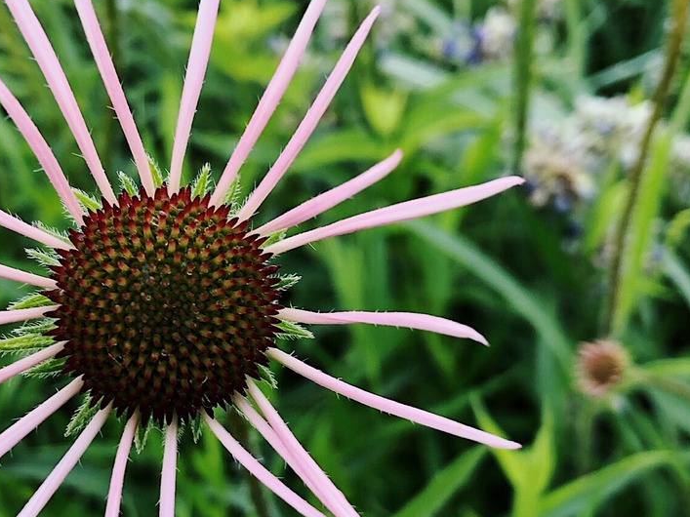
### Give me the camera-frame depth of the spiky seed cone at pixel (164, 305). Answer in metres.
0.144 metres

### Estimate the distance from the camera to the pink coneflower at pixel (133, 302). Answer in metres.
0.143 metres

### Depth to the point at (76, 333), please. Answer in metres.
0.141 metres

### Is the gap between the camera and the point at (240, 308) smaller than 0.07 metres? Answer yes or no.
no

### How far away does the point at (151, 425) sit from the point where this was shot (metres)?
0.140 metres

